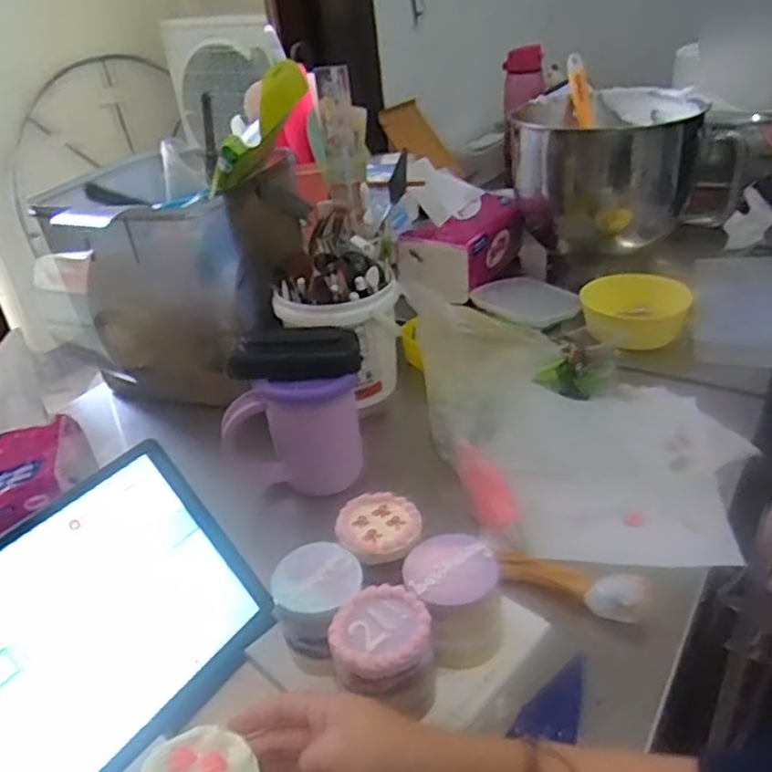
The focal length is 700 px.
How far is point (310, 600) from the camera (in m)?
0.426
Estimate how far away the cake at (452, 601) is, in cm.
45.0
